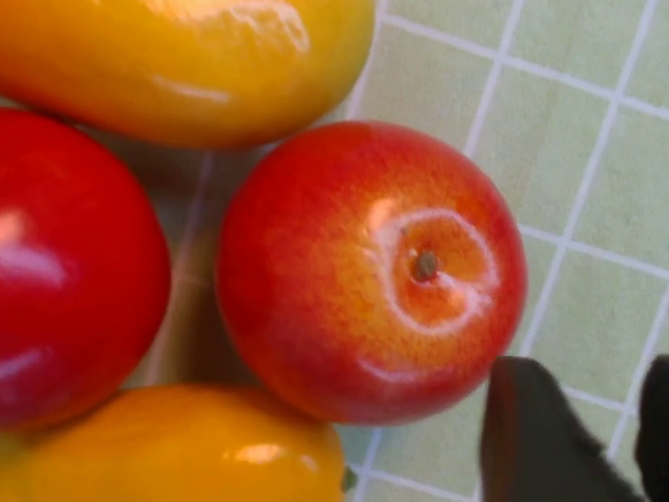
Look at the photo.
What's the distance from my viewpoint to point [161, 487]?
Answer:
Roughly 18.2 centimeters.
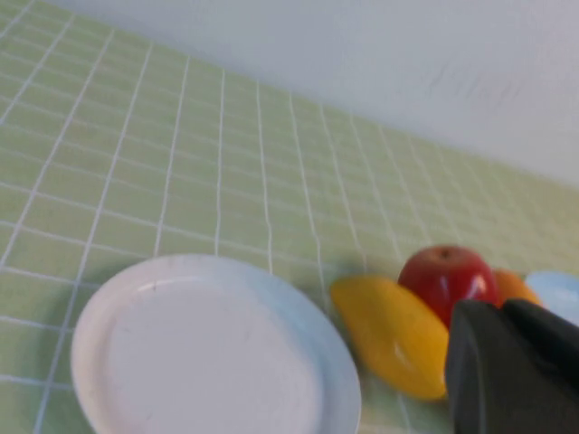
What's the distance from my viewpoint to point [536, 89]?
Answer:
Roughly 81.1 centimeters.
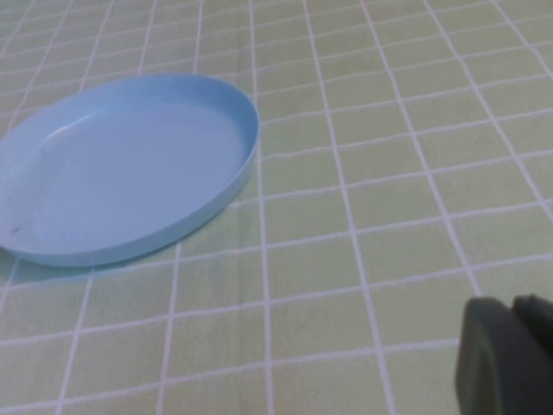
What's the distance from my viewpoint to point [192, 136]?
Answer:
Roughly 41.8 centimeters.
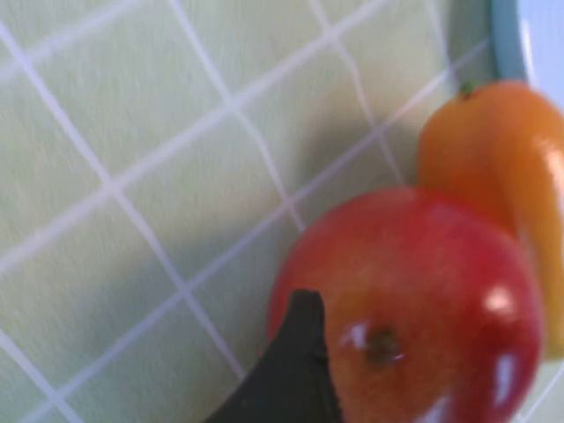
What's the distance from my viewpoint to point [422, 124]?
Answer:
Roughly 22.1 centimeters.
